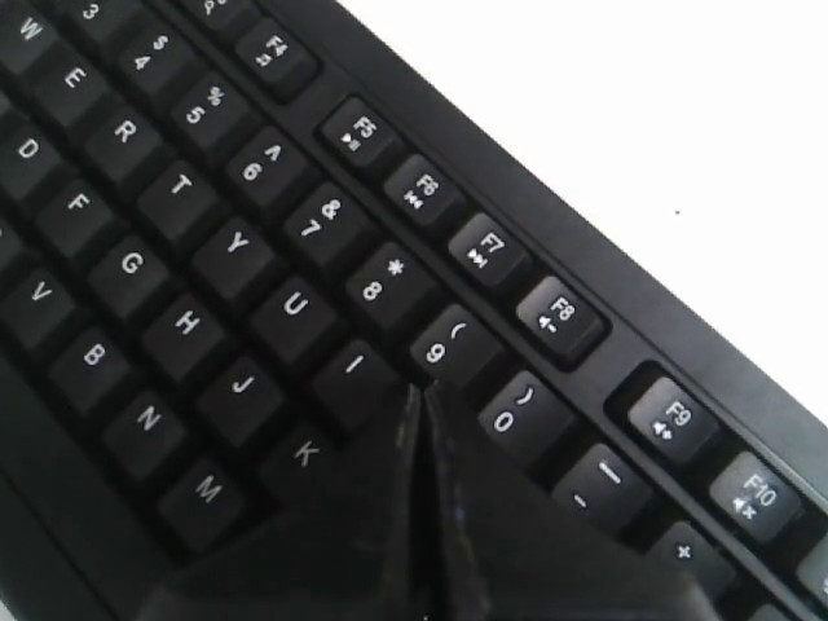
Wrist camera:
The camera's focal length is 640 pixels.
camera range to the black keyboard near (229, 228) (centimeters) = 13.9
